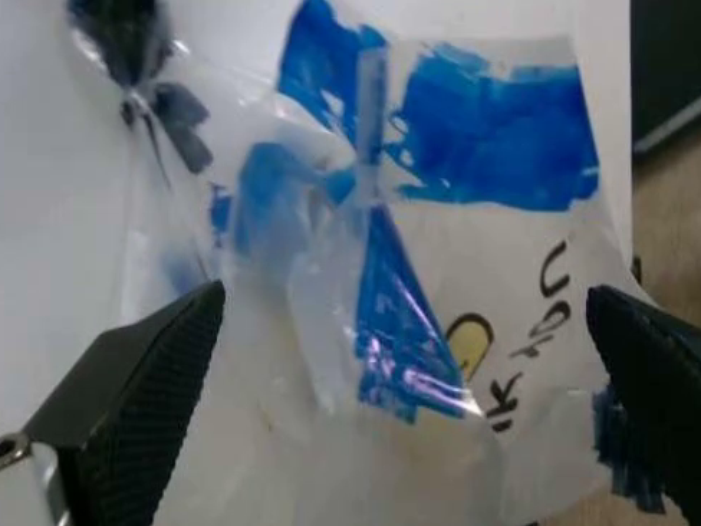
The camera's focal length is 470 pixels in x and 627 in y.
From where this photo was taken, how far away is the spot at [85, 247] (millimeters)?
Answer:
about 283 millimeters
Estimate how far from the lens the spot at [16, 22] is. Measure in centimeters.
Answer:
about 24.4 centimeters
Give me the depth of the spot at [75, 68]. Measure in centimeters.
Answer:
about 26.2 centimeters
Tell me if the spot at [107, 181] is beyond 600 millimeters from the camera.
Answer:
nope
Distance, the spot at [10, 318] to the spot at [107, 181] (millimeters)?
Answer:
about 79 millimeters
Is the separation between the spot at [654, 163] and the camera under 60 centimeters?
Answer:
nope
